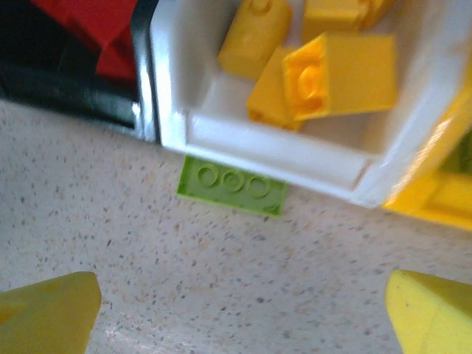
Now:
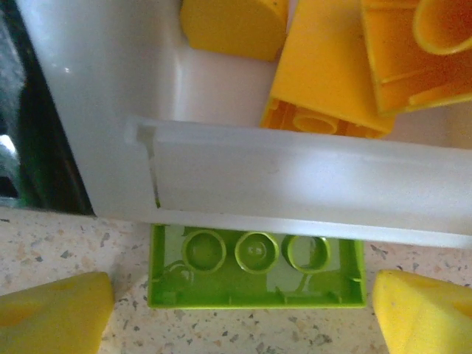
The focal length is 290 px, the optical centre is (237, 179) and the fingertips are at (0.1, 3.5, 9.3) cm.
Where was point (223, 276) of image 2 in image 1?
[214, 190]
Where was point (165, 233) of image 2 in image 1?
[190, 164]
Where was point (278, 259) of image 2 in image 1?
[244, 189]
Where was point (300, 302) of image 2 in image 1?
[249, 210]
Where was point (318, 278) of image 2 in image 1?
[261, 202]
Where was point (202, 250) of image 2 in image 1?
[206, 176]
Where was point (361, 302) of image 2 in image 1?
[278, 215]
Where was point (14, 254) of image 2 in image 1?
[119, 164]
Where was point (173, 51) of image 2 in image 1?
[212, 74]
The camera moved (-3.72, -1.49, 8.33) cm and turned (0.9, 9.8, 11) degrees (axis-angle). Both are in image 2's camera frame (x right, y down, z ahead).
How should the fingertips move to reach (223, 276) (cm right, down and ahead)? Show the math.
Match in image 1: (214, 190)
Lens distortion: small
Without the rotation = (214, 190) rotated by (-0.9, -9.8, -11) degrees = (166, 204)
Shift in y = 204 - 276 = -72 px
Pixels from centre = 204 - 179 = 25 px
Depth = (focal length · move down - pixels from centre · move ahead) / shift = (290 · (-1.49) - 25 · 8.33) / (-72) = (-432.1 - 208.25) / (-72) = -640.35 / (-72) = 8.9 cm
Right of the camera = (x - centre x) · depth / focal length = (223 - 237) · 8.9 / 290 = -0.4 cm
Down from the camera = (y - centre y) · depth / focal length = (276 - 179) · 8.9 / 290 = 3.0 cm
Offset = (right, down, depth) - fingertips = (-0.4, 3.0, 8.9) - (0.1, 3.5, 9.3) = (-0.5, -0.5, -0.4) cm
Between the fingers? yes
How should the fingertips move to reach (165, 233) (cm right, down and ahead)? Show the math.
Match in image 1: (190, 164)
Lens distortion: small
Without the rotation = (190, 164) rotated by (-0.9, -9.8, -11) degrees = (136, 183)
Shift in y = 183 - 233 = -50 px
Pixels from centre = 183 - 179 = 4 px
Depth = (focal length · move down - pixels from centre · move ahead) / shift = (290 · (-1.49) - 4 · 8.33) / (-50) = (-432.1 - 33.32) / (-50) = -465.42 / (-50) = 9.3 cm
Right of the camera = (x - centre x) · depth / focal length = (165 - 237) · 9.3 / 290 = -2.3 cm
Down from the camera = (y - centre y) · depth / focal length = (233 - 179) · 9.3 / 290 = 1.7 cm
Offset = (right, down, depth) - fingertips = (-2.3, 1.7, 9.3) - (0.1, 3.5, 9.3) = (-2.4, -1.8, 0.0) cm
Between the fingers? maybe
